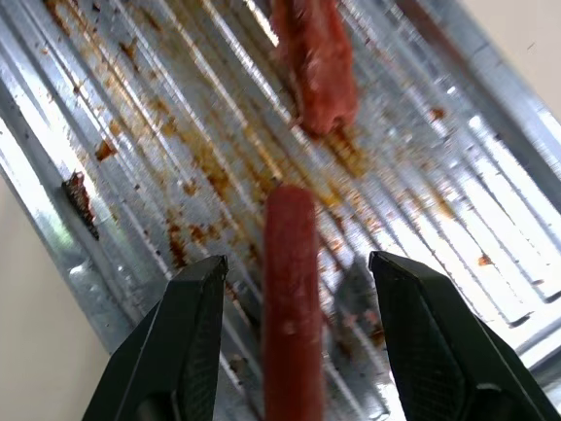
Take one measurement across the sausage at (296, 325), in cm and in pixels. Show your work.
Real size: about 1.6 cm
Edges: (262, 327), (322, 325)
Size in pixels = sqrt((322 - 262)^2 + (327 - 325)^2) = 60 px
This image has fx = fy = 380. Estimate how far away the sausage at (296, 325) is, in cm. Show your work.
Distance from the camera = focal length * real size / size in pixels = 380 * 1.6 / 60 = 10.1 cm
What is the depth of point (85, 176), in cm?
11.8
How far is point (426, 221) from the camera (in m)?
0.117
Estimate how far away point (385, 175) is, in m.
0.119
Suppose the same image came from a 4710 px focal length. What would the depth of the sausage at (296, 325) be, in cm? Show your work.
Distance from the camera = focal length * real size / size in pixels = 4710 * 1.6 / 60 = 125.6 cm
